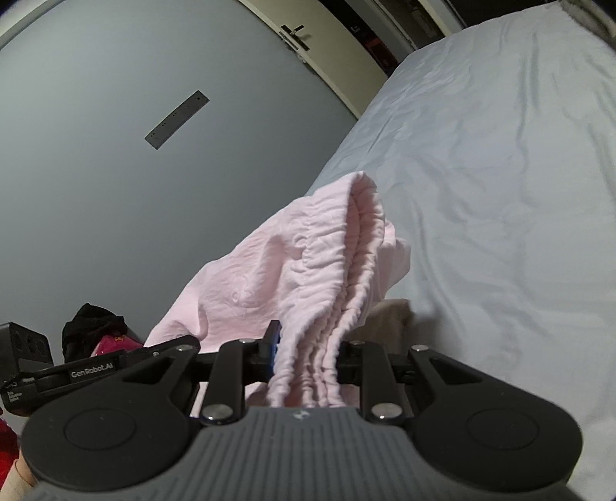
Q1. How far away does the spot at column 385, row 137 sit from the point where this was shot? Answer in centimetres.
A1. Roughly 63.2 centimetres.

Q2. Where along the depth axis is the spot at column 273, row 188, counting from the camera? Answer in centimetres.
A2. Maybe 155.7 centimetres.

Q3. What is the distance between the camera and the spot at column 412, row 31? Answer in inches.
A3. I'd estimate 98.4 inches.

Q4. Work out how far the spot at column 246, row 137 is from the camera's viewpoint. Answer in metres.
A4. 1.451 metres from the camera.

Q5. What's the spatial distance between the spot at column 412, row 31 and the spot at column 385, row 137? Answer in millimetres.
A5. 3309 millimetres

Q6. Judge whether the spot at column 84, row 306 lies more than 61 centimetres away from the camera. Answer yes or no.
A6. Yes

